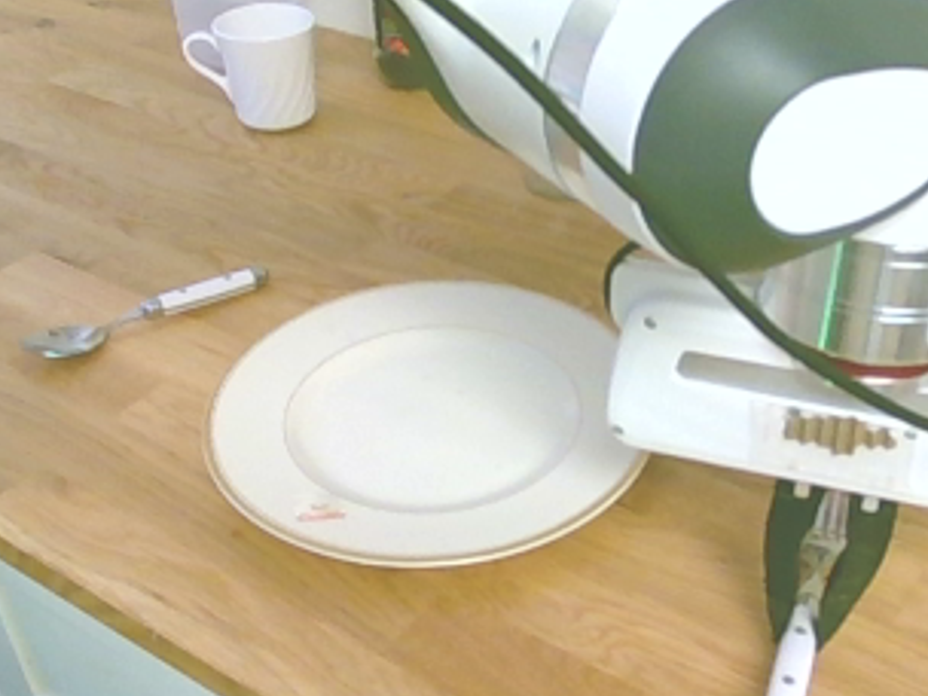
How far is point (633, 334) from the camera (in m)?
0.466
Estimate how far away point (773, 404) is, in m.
0.462
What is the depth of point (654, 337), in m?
0.464
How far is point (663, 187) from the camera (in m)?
0.312
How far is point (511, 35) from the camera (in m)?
0.347
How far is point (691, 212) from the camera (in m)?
0.315
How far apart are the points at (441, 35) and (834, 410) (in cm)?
20.1
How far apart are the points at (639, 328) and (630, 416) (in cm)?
4.3
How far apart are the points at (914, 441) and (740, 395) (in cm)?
6.7
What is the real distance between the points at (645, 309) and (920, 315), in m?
0.106
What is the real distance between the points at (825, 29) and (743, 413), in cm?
19.7
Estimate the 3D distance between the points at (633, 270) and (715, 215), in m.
0.153
